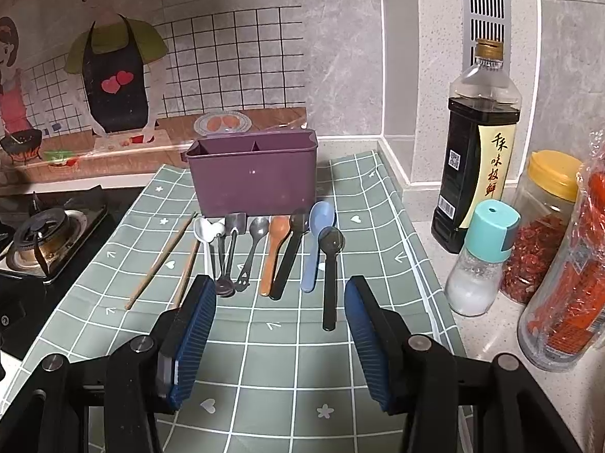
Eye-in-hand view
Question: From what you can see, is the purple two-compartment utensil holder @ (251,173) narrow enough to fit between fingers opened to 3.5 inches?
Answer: No

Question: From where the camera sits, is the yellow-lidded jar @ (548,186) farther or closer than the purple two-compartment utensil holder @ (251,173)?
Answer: Closer

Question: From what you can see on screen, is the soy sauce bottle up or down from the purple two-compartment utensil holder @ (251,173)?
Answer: Up

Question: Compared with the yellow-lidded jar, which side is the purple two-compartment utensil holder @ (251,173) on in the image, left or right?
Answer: Left

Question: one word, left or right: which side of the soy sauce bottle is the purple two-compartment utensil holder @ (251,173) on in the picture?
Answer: Left

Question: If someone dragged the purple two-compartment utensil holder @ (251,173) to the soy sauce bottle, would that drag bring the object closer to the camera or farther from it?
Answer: Closer

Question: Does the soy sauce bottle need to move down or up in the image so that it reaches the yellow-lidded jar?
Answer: Down

